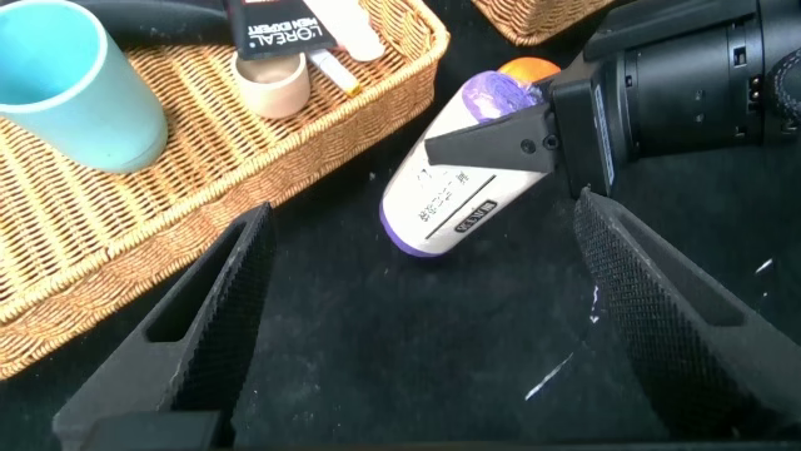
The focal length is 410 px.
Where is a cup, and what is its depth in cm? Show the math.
Location: (273, 83)
Opposite edges: (238, 84), (310, 87)
Span in the image = √((310 - 238)² + (87 - 84)²) = 72 px
Actual span ≈ 5.3 cm
Distance = focal length × actual span / span in the image = 410 × 5.3 / 72 = 30.2 cm
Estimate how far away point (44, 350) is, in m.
0.27
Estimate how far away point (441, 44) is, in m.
0.29
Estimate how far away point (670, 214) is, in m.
0.33
